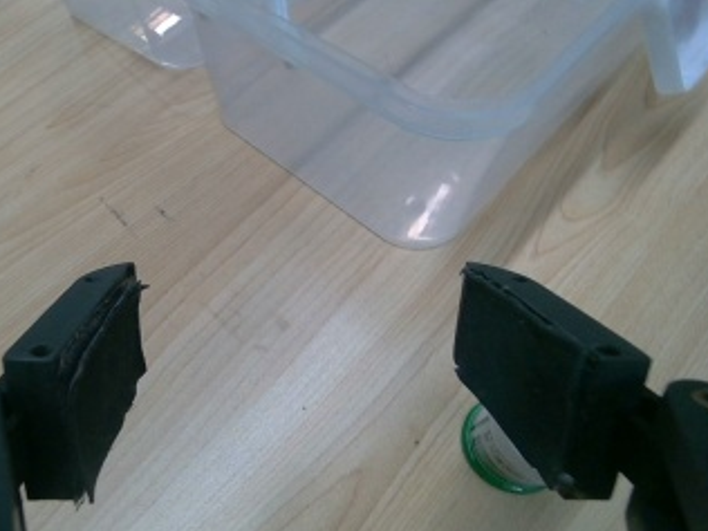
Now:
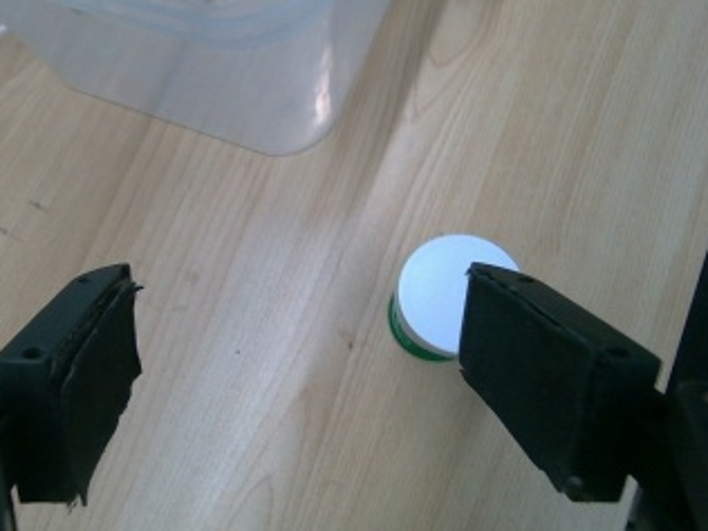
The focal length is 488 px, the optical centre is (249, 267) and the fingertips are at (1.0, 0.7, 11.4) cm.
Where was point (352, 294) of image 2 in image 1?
[432, 394]
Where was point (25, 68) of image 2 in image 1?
[194, 100]
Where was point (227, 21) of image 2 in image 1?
[407, 102]
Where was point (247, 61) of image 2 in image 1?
[406, 145]
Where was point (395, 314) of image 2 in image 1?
[470, 428]
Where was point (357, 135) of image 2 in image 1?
[475, 253]
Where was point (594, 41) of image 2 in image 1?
out of view
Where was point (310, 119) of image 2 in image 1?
[435, 225]
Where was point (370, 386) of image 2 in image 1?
[426, 489]
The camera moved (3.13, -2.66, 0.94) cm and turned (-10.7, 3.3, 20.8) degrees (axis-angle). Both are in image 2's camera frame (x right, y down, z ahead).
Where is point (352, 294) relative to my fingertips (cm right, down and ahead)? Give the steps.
Same point in image 1: (432, 394)
Lens distortion: small
Corrected for the turn = (432, 394) rotated by (10.7, -3.3, -20.8) degrees = (414, 236)
Parallax in x = 414 − 352 = 62 px
Pixels from centre = 414 − 249 = 165 px
Depth = (focal length × move right − pixels from centre × move ahead) ÷ parallax = (488 × 3.13 − 165 × 0.94) ÷ 62 = (1527.44 − 155.1) ÷ 62 = 1372.34 ÷ 62 = 22.1 cm
Right of the camera = (x − centre x) × depth ÷ focal length = (352 − 249) × 22.1 ÷ 488 = 4.7 cm
Down from the camera = (y − centre y) × depth ÷ focal length = (294 − 267) × 22.1 ÷ 488 = 1.2 cm
From the fingertips = (right, down, depth) − fingertips = (4.7, 1.2, 22.1) − (1.0, 0.7, 11.4) = (3.7, 0.5, 10.7) cm
Is that point where the fingertips would close? no
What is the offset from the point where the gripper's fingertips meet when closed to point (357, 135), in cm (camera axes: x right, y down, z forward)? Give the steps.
Same point in image 1: (475, 253)
Lens distortion: small
Corrected for the turn = (475, 253) rotated by (10.7, -3.3, -20.8) degrees = (414, 87)
Parallax in x = 414 − 357 = 57 px
Pixels from centre = 414 − 249 = 165 px
Depth = (focal length × move right − pixels from centre × move ahead) ÷ parallax = (488 × 3.13 − 165 × 0.94) ÷ 57 = (1527.44 − 155.1) ÷ 57 = 1372.34 ÷ 57 = 24.1 cm
Right of the camera = (x − centre x) × depth ÷ focal length = (357 − 249) × 24.1 ÷ 488 = 5.3 cm
Down from the camera = (y − centre y) × depth ÷ focal length = (135 − 267) × 24.1 ÷ 488 = -6.5 cm
From the fingertips = (right, down, depth) − fingertips = (5.3, -6.5, 24.1) − (1.0, 0.7, 11.4) = (4.3, -7.2, 12.7) cm
Is that point where the fingertips would close? no
